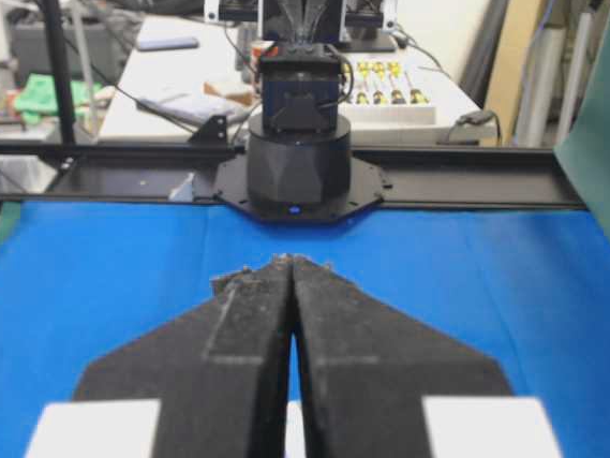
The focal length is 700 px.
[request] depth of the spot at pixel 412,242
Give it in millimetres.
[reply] About 725 mm.
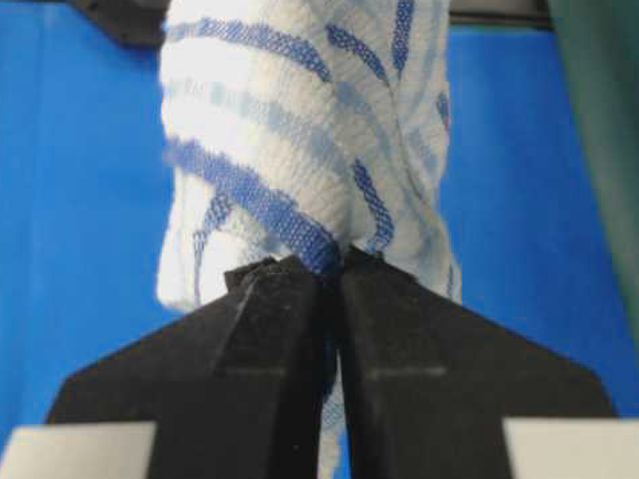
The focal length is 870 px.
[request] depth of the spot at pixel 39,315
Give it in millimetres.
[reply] About 516 mm.
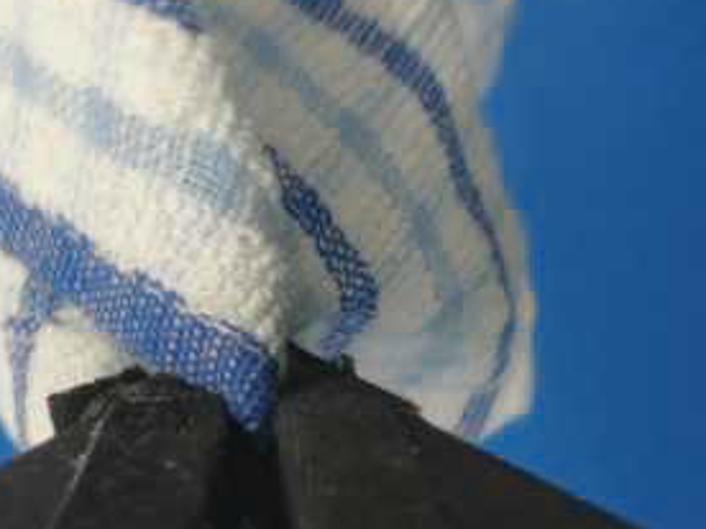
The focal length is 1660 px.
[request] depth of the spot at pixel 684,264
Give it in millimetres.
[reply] About 419 mm.
